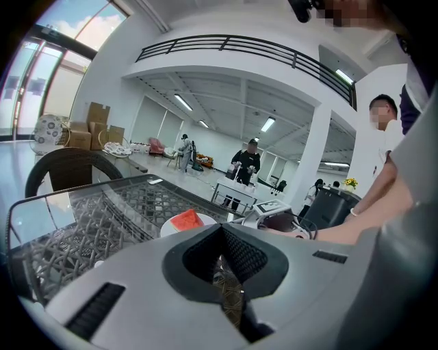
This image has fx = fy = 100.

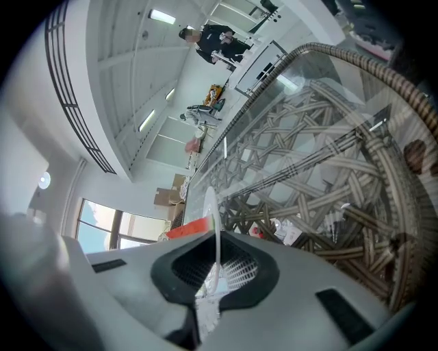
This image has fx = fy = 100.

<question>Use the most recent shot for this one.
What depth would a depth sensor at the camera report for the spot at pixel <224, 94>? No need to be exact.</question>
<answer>Estimated at 3.7 m.</answer>
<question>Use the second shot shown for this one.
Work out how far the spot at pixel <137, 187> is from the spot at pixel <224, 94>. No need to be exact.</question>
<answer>Close to 5.0 m.</answer>
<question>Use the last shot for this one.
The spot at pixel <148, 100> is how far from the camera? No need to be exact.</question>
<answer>The depth is 2.6 m.</answer>
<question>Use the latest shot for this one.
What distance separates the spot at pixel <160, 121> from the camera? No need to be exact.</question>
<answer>About 4.4 m.</answer>
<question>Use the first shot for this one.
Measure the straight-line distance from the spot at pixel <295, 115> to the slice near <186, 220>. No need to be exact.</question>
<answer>Close to 3.1 m.</answer>
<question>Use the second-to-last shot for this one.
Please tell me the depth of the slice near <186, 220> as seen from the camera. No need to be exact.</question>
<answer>0.2 m.</answer>
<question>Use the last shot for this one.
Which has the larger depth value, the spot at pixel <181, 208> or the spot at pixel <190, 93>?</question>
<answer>It would be the spot at pixel <190, 93>.</answer>
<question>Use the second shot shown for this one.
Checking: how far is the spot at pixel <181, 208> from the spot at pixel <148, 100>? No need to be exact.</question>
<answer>About 3.8 m, straight-line.</answer>
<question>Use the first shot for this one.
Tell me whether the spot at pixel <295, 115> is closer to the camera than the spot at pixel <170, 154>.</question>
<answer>Yes</answer>
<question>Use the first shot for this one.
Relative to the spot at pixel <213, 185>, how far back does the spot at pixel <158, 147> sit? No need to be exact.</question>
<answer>By about 0.6 m.</answer>
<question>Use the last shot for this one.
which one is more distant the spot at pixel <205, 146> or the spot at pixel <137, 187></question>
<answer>I'd go with the spot at pixel <205, 146>.</answer>
